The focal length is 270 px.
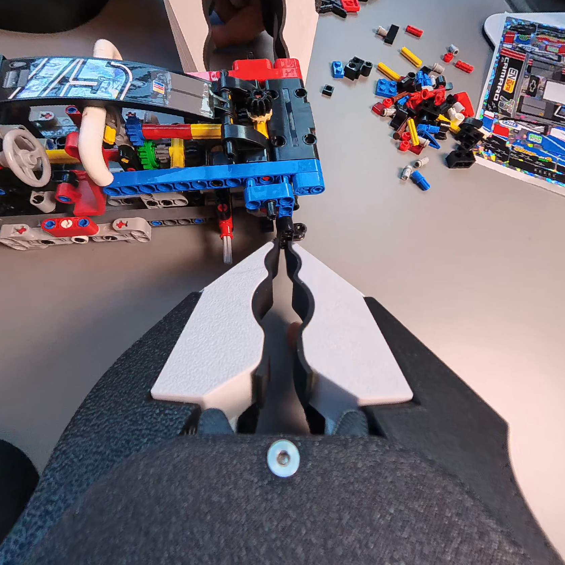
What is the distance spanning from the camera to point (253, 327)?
0.273 ft

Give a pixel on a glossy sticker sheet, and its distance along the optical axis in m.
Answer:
(550, 103), 0.220 m

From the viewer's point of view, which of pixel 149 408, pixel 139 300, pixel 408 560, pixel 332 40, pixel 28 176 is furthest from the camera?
pixel 332 40

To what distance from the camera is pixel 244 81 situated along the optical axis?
131 millimetres

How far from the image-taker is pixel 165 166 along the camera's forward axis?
0.15 meters

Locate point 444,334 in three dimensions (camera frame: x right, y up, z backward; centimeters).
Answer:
(9.5, -3.0, -15.9)

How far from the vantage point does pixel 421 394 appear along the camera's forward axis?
66 mm

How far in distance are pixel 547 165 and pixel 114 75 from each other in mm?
290

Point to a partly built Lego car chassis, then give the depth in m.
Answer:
(172,141), 0.139 m

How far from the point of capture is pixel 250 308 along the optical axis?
0.09 meters

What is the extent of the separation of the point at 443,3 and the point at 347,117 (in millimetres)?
204

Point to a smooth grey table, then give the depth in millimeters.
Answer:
(417, 295), 166 millimeters

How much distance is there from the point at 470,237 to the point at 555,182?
0.09 meters

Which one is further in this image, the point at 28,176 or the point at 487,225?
the point at 487,225

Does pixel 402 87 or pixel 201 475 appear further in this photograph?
pixel 402 87

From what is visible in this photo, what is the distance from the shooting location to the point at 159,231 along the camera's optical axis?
166 millimetres

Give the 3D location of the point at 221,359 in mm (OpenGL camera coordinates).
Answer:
(-16, -20, -74)

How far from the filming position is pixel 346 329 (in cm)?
8.3

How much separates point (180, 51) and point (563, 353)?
11.26 inches

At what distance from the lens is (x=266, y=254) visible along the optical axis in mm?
117
